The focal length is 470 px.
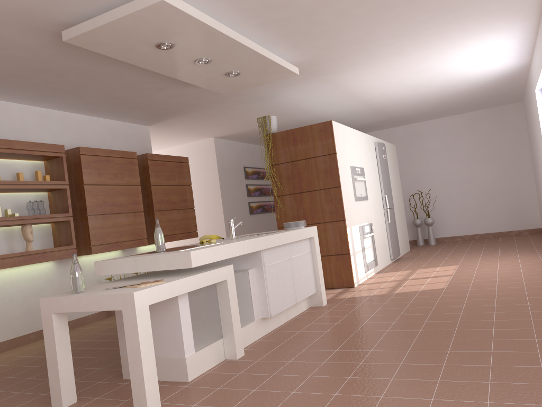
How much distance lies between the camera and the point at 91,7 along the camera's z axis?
3.16 m

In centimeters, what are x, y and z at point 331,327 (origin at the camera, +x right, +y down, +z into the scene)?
(49, 100, 379)

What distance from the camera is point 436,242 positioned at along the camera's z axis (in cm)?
956

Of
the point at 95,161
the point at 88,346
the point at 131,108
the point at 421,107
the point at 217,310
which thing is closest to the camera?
the point at 217,310

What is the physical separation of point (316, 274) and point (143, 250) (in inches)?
110

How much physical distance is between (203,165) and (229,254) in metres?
5.42

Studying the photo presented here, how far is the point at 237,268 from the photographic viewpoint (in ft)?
12.7

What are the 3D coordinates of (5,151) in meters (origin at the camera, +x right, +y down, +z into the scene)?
(-2.49, -0.48, 4.41)

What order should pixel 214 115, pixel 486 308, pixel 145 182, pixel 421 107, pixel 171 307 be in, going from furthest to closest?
1. pixel 421 107
2. pixel 214 115
3. pixel 145 182
4. pixel 486 308
5. pixel 171 307

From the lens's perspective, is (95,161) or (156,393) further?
(95,161)

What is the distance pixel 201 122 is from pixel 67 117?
204cm

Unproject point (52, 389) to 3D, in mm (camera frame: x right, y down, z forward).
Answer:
(-1283, 1088, 2752)

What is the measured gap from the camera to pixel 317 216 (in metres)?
5.71

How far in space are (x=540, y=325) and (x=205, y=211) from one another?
6.20 m

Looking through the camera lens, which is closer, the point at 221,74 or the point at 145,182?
the point at 221,74

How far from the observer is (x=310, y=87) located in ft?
19.3

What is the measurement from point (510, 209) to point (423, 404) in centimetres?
791

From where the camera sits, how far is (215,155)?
8367 mm

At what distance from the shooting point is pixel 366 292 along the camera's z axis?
5095 mm

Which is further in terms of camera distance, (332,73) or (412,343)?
(332,73)

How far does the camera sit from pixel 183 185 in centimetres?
678

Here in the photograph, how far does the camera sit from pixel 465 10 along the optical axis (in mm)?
4065

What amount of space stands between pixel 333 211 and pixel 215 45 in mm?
2597
